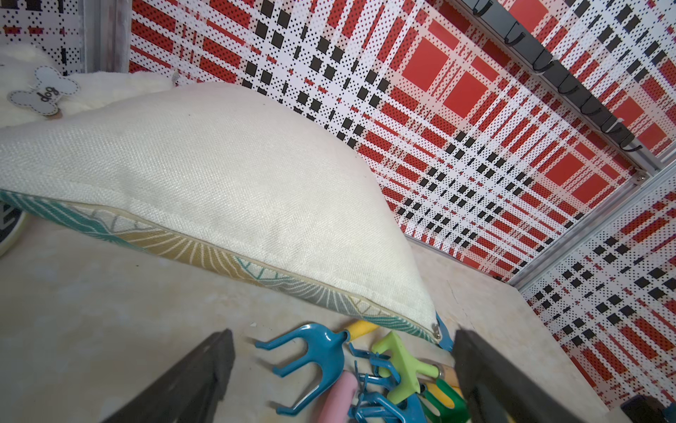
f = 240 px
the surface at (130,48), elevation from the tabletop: 3.7 in
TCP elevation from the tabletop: 7.6 in
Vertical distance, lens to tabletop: 10.8 in
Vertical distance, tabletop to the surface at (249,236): 4.6 in
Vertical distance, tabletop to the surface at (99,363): 0.0 in
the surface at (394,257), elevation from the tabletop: 5.5 in
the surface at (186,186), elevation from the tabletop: 5.3 in
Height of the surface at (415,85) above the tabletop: 11.8 in
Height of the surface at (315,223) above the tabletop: 5.5 in
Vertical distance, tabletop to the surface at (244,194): 5.6 in
